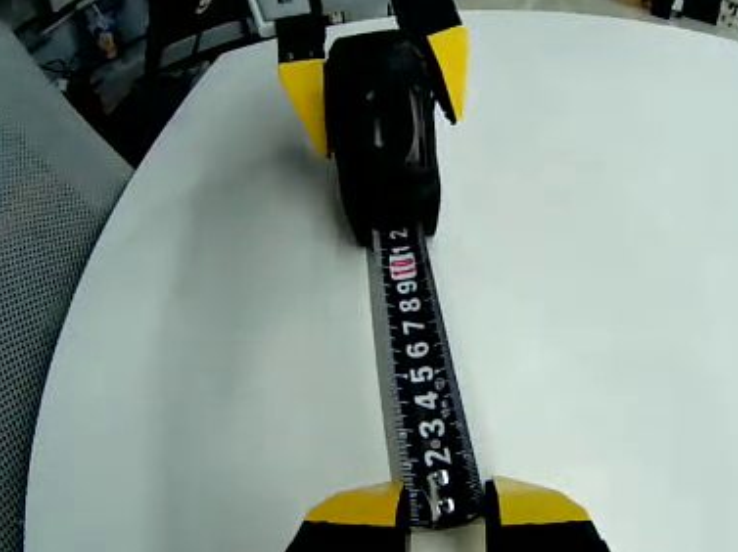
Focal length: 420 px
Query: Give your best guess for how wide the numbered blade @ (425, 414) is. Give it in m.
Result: 0.025 m.
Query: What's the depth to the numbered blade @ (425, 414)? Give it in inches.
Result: 5.1 in.
